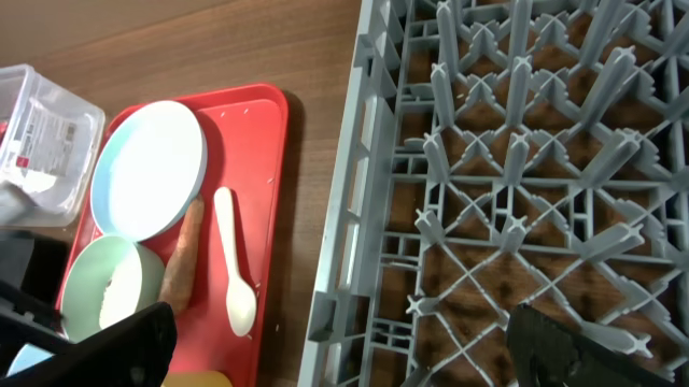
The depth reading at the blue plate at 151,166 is 444 mm.
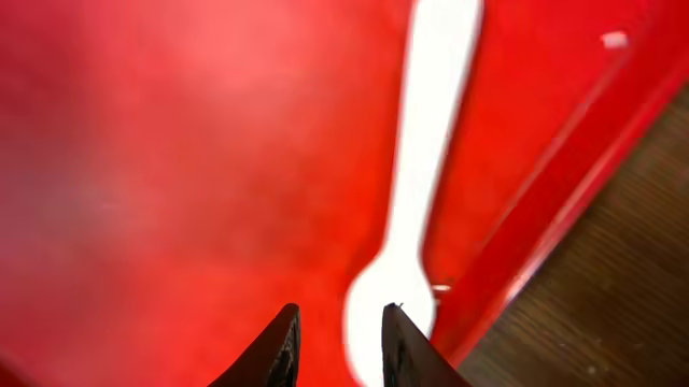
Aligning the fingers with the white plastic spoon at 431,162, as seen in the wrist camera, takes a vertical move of 27 mm up.
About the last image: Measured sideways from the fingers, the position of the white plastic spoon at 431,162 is 34 mm right.
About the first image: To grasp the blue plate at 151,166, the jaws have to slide left.
